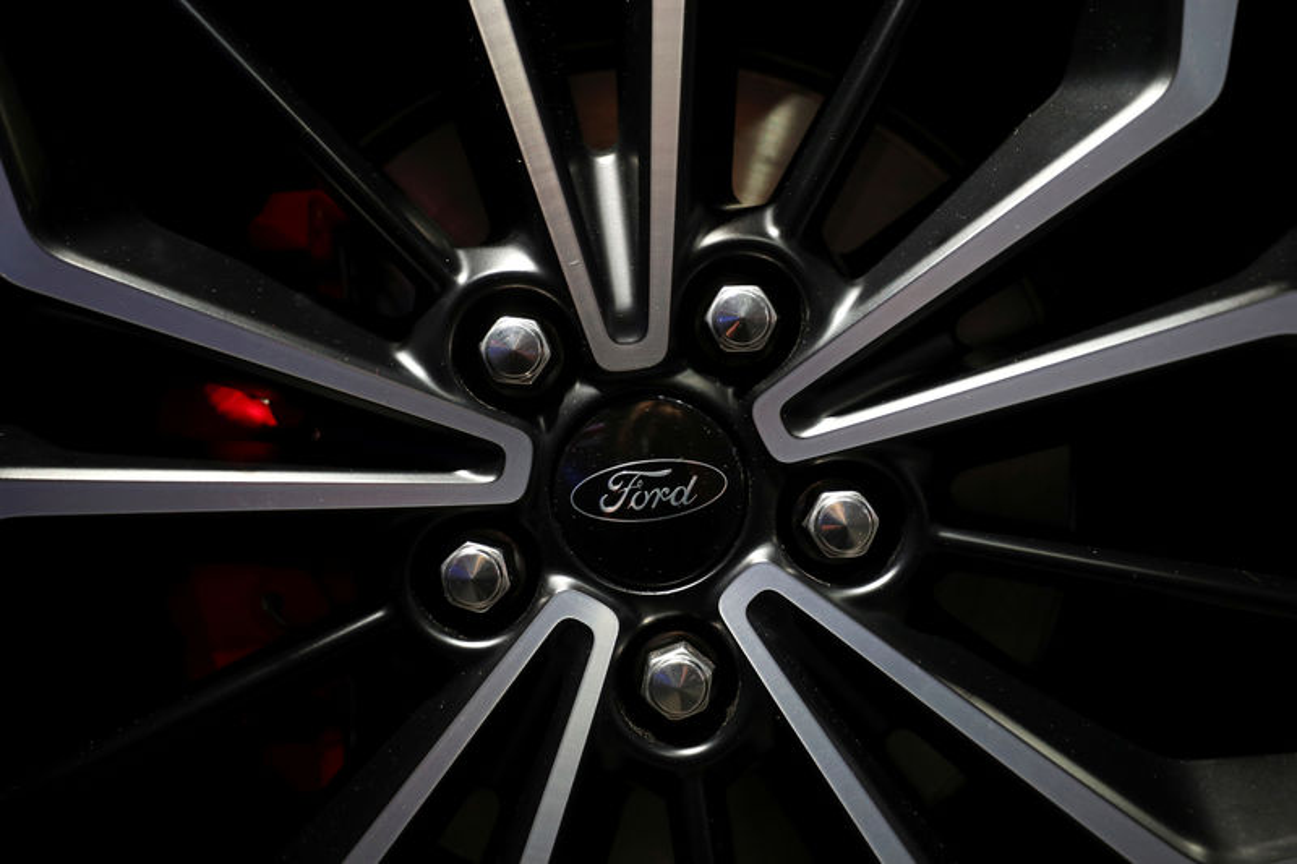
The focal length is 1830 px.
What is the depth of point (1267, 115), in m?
0.490
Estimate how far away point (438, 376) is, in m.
0.515
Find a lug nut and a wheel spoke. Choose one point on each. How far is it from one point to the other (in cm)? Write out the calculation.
Lug nut: at (678, 680), depth ≈ 51.2 cm
Wheel spoke: at (936, 701), depth ≈ 49.2 cm
Difference in the image plane ≈ 6.9 cm
Depth difference = 51.2 − 49.2 = 2.0 cm
Total distance = √(difference in the image plane² + depth difference²) = √(6.9² + 2.0²) = 7.2 cm
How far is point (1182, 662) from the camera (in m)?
0.556
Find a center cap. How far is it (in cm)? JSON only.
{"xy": [649, 493], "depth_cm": 51.3}
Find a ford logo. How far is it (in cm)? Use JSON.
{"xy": [649, 490], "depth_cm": 51.3}
